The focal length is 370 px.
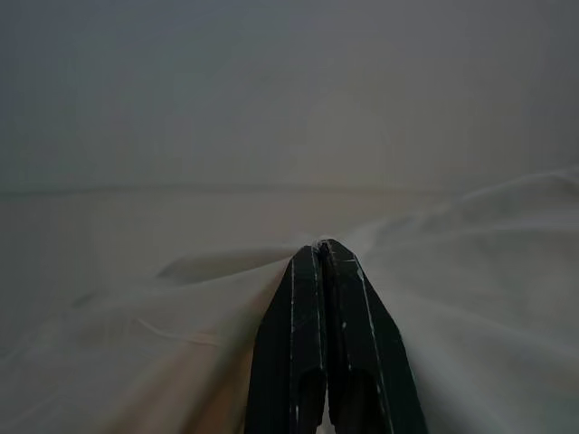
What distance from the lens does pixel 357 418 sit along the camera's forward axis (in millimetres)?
69

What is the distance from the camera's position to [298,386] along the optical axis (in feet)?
0.21

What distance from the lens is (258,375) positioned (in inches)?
2.60

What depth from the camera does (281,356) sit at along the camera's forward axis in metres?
0.07

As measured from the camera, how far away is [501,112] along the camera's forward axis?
895 millimetres

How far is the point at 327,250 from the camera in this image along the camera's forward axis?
0.10m

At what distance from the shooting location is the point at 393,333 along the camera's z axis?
6.9cm

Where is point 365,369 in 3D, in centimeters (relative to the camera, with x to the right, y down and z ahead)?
(1.3, 2.7, 6.5)

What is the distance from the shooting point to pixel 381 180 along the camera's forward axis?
3.071 feet

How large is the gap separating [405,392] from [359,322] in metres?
0.01

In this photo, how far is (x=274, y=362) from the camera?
0.07 meters

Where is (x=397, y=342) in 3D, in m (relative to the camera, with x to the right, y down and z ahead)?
(0.019, 0.023, 0.068)

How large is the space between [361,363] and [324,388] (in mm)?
10

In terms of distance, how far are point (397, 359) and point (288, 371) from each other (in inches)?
0.77

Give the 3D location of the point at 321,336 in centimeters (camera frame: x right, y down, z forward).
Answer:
(0.5, 2.3, 7.1)

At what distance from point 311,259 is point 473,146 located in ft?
3.21
